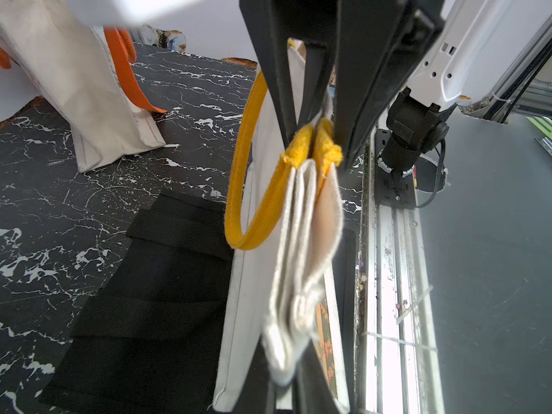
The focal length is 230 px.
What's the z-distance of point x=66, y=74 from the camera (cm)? 33.7cm
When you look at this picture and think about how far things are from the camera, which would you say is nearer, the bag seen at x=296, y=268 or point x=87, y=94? The bag seen at x=296, y=268
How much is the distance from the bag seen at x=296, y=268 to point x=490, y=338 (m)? 0.383m
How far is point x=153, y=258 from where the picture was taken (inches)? 13.1in
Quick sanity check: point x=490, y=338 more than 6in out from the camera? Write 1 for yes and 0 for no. 1
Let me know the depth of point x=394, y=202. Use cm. 40.7cm
